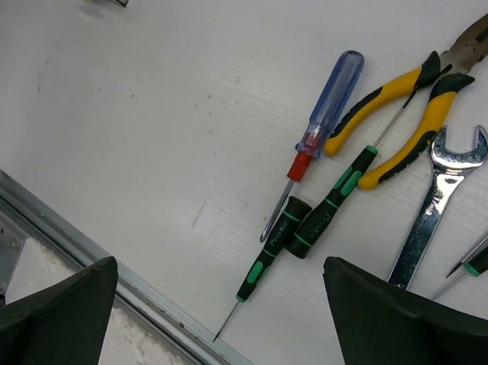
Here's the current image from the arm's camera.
Compute the lateral displacement of the silver wrench at 438,197 from the center of the fingertips. I need it in centimetres.
right by 14.9 cm
Figure out whether the metal rail at 70,254 lies left or right of the hand.
left
Robot self-check: advance 20 cm in gripper direction; still short of the metal rail at 70,254?
no
how much further forward from the gripper tips to the silver wrench at 438,197
I need it in centimetres.
8.0 cm
